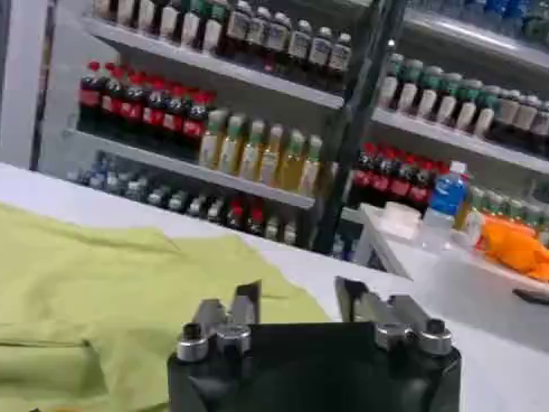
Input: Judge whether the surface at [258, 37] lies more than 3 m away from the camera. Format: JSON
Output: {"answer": false}
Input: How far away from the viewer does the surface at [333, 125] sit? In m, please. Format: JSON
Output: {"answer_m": 1.29}
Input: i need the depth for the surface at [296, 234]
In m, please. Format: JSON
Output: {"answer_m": 1.41}
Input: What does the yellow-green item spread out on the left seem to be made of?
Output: Cloth or fabric
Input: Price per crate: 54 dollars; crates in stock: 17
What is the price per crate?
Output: The price per crate is 54 dollars.
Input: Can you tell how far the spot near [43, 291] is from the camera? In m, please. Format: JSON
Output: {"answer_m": 0.32}
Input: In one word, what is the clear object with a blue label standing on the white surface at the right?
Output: Bottle
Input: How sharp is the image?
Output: The image is rather soft and blurry, with little fine detail.
